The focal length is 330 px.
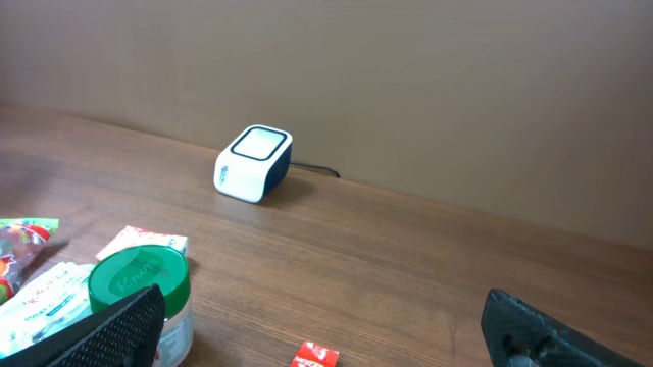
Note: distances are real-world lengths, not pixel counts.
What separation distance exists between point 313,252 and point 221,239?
0.394 feet

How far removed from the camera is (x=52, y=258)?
354 mm

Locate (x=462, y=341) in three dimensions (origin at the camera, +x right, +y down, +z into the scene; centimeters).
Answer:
(14.0, 16.0, 33.0)

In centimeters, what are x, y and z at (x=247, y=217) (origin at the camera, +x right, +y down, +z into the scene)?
(-11.1, 5.1, 48.3)

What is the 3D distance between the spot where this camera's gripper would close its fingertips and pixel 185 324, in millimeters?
205

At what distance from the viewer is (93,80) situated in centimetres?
71.7

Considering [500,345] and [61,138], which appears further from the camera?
[61,138]

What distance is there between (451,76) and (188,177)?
470 mm

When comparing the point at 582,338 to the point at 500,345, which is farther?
the point at 500,345

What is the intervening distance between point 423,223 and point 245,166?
0.30m

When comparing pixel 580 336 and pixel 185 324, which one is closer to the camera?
pixel 580 336

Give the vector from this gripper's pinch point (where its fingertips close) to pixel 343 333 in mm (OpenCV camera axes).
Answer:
(19, 112, 224)

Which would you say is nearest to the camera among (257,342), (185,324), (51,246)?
(185,324)

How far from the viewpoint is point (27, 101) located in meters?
0.79

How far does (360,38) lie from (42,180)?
0.54 meters

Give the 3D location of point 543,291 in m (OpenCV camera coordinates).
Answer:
(0.283, 0.140, 0.422)

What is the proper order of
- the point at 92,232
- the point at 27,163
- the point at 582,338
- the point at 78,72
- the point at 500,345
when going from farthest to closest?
1. the point at 78,72
2. the point at 27,163
3. the point at 92,232
4. the point at 500,345
5. the point at 582,338

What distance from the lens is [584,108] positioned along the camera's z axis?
503mm

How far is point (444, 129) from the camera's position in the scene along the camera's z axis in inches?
22.47

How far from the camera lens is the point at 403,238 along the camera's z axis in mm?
489

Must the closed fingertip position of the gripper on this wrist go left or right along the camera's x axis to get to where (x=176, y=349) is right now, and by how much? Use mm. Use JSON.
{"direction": "left", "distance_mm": 112}

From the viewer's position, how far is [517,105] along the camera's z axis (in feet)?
1.72

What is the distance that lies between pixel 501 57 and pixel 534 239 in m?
0.30

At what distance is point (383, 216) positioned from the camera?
542 mm

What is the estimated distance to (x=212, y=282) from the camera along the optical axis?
1.165ft

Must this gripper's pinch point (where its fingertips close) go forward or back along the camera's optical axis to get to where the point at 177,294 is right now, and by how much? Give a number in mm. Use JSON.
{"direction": "forward", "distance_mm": 139}

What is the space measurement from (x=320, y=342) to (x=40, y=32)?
33.86 inches
